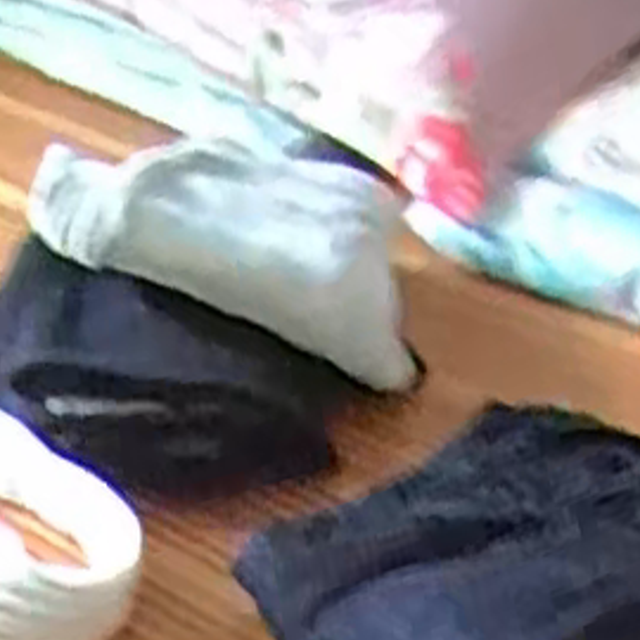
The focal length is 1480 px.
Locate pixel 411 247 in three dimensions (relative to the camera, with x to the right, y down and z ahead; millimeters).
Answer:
(72, -57, 1181)

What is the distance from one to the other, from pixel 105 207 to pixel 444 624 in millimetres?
363

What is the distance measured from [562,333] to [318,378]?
0.669ft

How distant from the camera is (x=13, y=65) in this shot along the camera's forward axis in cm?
151.7

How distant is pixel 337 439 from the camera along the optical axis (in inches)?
40.59

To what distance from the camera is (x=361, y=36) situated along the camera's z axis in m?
1.277

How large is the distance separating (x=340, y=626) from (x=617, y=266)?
18.01 inches

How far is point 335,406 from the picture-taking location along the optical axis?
1.043m

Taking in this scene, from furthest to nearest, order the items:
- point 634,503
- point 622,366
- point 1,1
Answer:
point 1,1 → point 622,366 → point 634,503

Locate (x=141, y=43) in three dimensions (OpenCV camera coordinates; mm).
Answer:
(-174, -267, 1446)

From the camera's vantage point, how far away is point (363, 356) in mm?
1032

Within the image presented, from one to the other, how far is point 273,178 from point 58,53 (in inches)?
22.05

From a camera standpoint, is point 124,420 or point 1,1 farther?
point 1,1

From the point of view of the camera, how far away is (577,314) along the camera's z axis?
1.125 metres

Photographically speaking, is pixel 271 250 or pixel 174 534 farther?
pixel 271 250

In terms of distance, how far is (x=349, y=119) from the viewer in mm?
1276

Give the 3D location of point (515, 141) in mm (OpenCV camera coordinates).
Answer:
(156, -143, 1212)

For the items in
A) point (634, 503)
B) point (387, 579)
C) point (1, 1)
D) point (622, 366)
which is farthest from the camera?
point (1, 1)

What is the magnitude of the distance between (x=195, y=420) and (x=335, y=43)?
18.92 inches

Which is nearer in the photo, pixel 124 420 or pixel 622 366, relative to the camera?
pixel 124 420

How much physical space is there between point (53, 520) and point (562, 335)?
1.398 ft

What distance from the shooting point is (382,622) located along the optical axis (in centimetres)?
76.8

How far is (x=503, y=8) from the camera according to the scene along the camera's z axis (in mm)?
1135
